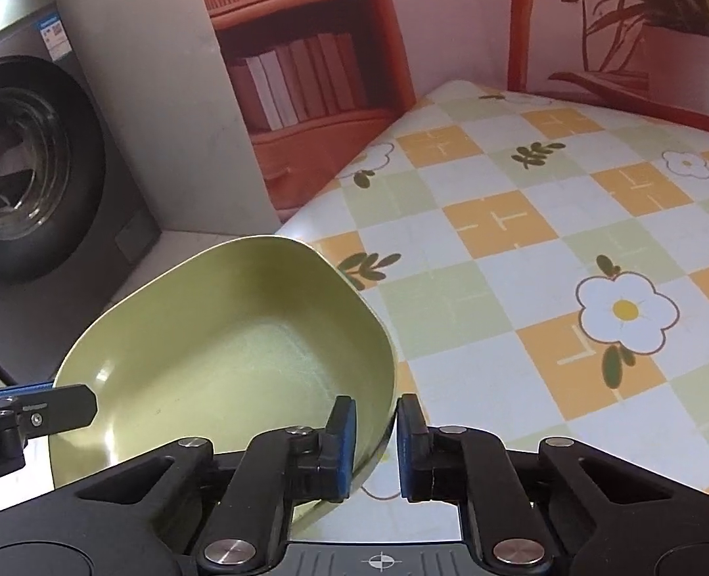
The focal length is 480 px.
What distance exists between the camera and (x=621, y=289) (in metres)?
0.24

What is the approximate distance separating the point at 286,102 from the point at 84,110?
0.72 meters

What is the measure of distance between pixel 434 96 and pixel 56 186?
0.95 m

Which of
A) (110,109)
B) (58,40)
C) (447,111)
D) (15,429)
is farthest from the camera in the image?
(110,109)

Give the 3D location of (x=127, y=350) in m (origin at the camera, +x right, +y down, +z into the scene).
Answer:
(-0.102, 0.028, 0.203)

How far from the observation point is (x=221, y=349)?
211 millimetres

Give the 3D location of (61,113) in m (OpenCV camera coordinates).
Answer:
(-0.677, -0.401, 0.934)

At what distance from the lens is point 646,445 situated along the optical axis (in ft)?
0.57

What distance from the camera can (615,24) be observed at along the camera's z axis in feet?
1.23

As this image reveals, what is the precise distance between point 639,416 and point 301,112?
0.51 meters

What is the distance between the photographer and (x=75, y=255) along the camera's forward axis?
107.2 cm

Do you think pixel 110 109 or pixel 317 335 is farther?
pixel 110 109

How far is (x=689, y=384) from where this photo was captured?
188 millimetres

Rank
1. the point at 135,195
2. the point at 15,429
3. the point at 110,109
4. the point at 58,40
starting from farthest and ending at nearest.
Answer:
the point at 135,195
the point at 110,109
the point at 58,40
the point at 15,429

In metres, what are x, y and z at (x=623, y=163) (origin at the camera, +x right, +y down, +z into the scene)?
(0.199, -0.093, 0.317)

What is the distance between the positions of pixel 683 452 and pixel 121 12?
117.3 centimetres

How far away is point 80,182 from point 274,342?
1.05 meters

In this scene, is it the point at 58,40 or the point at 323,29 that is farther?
the point at 58,40

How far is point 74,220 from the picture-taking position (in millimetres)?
1011

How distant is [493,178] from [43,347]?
3.614 feet

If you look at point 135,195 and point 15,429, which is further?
point 135,195

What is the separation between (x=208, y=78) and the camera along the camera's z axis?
36.69 inches

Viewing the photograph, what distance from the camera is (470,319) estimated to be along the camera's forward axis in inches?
9.68
